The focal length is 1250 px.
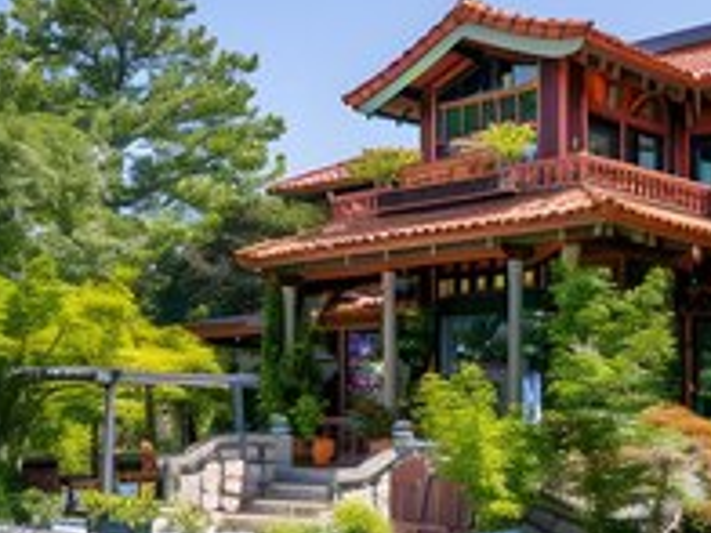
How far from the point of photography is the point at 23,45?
1592 inches

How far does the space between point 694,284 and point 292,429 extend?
7000 millimetres

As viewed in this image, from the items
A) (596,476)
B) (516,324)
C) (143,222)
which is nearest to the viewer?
(596,476)

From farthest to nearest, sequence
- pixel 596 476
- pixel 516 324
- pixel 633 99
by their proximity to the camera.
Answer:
pixel 633 99 > pixel 516 324 > pixel 596 476

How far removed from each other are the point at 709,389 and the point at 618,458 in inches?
241

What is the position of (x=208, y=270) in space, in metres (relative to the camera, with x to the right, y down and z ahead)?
(-3.82, 0.11, 32.05)

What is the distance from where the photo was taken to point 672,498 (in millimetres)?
15358

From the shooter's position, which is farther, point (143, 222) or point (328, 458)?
point (143, 222)

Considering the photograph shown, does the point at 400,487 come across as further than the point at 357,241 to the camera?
No

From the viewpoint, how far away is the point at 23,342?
21092 millimetres

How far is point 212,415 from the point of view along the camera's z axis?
26126 millimetres

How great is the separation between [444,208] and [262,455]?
17.2 feet

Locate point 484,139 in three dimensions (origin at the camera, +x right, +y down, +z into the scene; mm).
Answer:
(2153, -2131, 21195)

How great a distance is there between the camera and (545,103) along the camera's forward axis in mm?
21113

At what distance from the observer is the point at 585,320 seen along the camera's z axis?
15.5 meters

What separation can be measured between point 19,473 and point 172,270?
1222 cm

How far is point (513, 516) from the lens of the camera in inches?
560

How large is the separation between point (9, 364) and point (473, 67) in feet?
32.4

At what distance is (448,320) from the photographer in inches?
868

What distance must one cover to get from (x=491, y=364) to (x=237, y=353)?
33.3ft

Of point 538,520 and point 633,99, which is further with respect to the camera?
point 633,99

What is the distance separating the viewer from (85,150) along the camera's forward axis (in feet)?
106

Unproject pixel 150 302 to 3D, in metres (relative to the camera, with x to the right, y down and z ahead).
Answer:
(-5.54, 0.99, 33.33)
